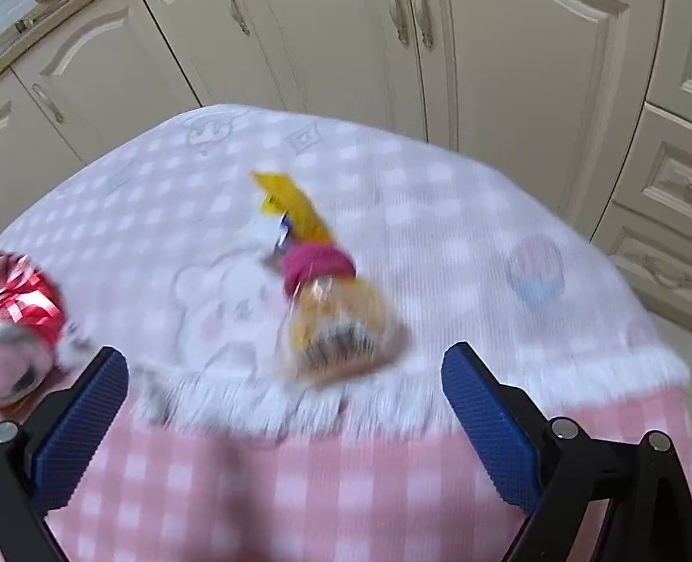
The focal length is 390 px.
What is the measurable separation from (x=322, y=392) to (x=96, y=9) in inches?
44.59

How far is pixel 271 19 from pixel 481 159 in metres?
0.531

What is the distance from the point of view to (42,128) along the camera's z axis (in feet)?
2.421

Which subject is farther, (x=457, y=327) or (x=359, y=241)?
(x=359, y=241)

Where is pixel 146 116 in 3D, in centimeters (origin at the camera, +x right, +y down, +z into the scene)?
(-59.6, -49.5, 100.3)

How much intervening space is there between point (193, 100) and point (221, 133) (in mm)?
1085

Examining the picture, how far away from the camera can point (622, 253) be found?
0.697 m

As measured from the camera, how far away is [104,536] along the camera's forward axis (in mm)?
125

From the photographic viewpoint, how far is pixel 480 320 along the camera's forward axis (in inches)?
5.89

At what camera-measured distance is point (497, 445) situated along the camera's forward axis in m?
0.086

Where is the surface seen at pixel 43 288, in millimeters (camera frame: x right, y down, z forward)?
(-179, 10, 185)

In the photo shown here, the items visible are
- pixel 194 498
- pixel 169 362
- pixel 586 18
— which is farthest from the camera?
pixel 586 18

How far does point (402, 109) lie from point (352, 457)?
0.753m

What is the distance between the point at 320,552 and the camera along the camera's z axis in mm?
117

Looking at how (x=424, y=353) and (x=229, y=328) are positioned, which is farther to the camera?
(x=229, y=328)

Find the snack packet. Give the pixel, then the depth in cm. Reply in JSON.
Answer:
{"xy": [334, 317], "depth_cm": 13.2}

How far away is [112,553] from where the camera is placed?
0.120 metres

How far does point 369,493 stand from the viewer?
12.6 centimetres
